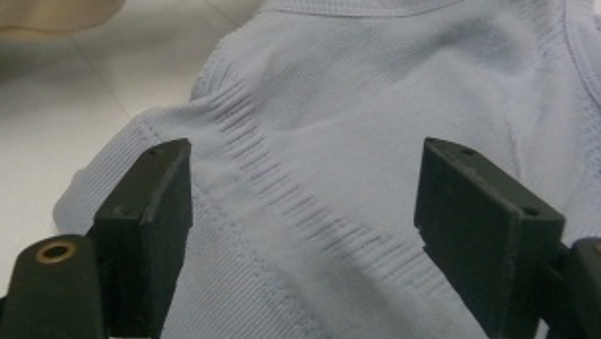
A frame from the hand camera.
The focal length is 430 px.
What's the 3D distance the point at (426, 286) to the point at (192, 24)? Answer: approximately 21.9 cm
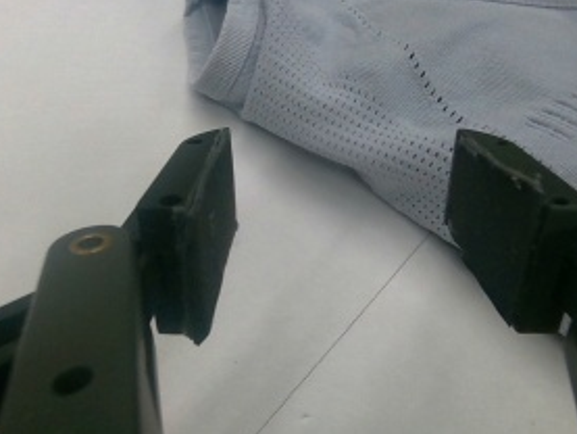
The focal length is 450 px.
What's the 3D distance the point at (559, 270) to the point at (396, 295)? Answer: approximately 10.3 cm
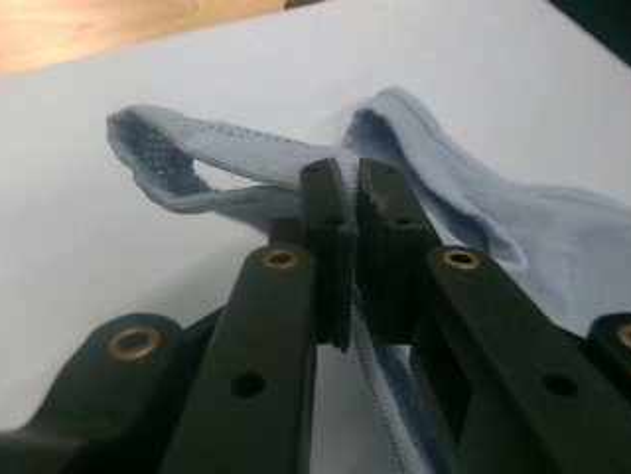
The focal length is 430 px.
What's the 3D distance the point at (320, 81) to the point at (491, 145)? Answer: approximately 13.1 cm
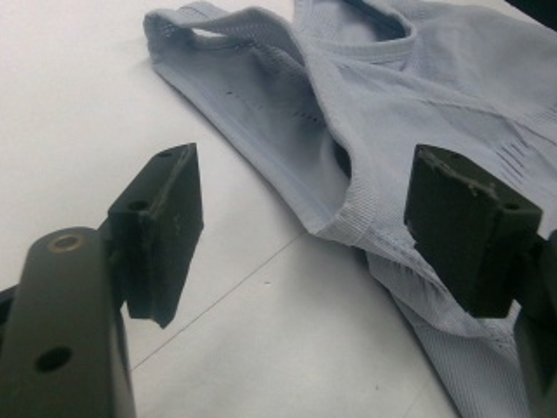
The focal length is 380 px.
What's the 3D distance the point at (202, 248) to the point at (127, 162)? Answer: approximately 6.4 cm
